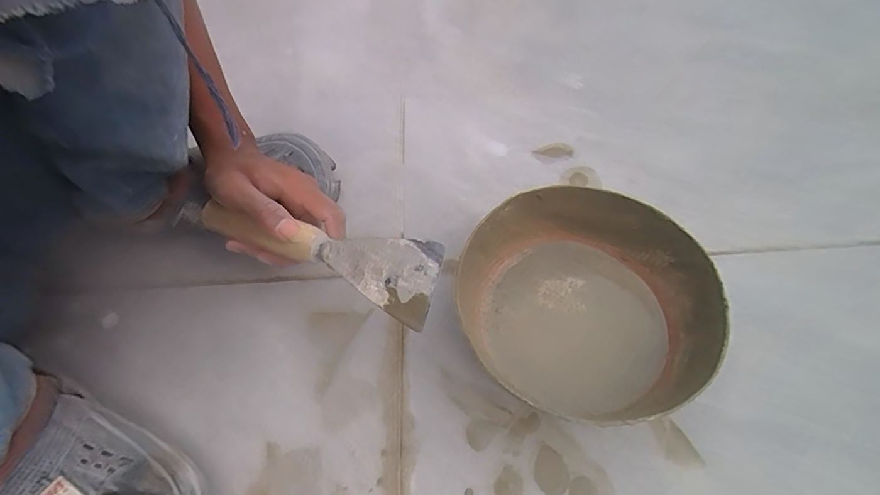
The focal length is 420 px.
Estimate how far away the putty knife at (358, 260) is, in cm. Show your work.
Edges: (200, 218), (434, 289)
Physical size across the line of sight ≈ 19.7 cm
Size in the image = sqrt((434 - 200)^2 + (289 - 218)^2) = 245 px
Depth = focal length * physical size / size in the image = 420 * 19.7 / 245 = 33.8 cm
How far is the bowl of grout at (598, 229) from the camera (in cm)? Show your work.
Edges: (456, 304), (728, 304)
Physical size across the line of sight ≈ 22.2 cm
Size in the image = 728 - 456 = 272 px
Depth = focal length * physical size / size in the image = 420 * 22.2 / 272 = 34.3 cm
